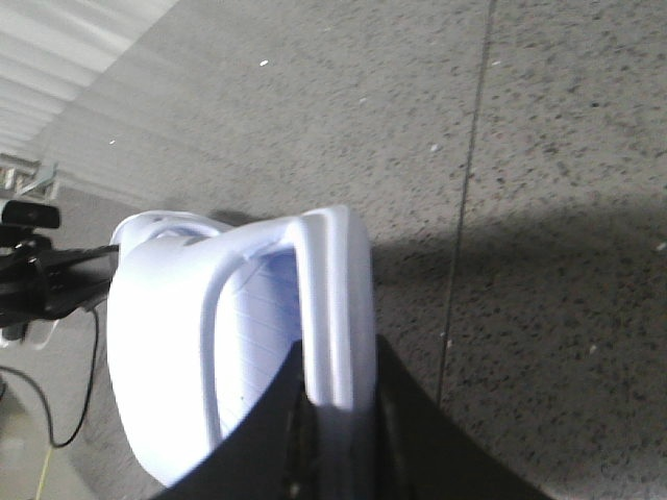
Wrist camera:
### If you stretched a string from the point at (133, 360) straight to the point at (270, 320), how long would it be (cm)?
6.7

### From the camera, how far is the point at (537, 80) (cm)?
24.8

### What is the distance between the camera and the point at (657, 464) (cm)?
17.2

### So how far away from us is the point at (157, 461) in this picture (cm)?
23.3

